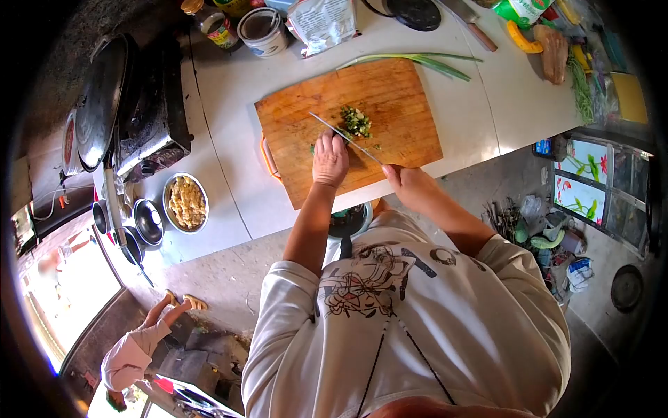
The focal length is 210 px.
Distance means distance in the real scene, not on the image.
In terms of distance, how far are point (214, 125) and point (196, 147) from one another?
0.252ft

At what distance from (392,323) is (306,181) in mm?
370

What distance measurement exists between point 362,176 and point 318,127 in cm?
15.2

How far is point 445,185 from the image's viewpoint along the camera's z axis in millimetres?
1334

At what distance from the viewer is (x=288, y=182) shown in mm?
491

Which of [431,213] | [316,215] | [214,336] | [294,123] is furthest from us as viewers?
[214,336]

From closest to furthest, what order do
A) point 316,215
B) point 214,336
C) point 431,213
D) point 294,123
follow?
point 431,213
point 316,215
point 294,123
point 214,336

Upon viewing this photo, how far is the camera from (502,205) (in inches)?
53.15

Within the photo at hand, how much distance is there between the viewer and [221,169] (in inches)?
19.17

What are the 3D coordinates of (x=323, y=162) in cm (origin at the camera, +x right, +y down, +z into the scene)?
(-3.0, -8.8, 44.5)

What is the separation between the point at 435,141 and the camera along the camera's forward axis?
477mm

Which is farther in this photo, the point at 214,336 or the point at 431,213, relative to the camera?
the point at 214,336

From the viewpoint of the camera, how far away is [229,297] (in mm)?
1474

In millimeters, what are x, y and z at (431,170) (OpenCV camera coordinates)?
(252, -90, 531)

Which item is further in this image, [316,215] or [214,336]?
[214,336]

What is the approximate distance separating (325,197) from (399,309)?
0.888 ft

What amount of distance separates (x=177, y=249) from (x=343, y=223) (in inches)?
23.50

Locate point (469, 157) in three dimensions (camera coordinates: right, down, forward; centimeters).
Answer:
(37.5, -13.3, 51.9)

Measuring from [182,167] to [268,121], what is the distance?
277mm

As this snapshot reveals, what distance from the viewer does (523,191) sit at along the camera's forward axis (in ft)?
4.35

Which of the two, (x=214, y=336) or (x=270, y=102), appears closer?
(x=270, y=102)

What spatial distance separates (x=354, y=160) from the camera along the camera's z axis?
1.584 feet

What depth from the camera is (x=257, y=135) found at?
0.47 metres
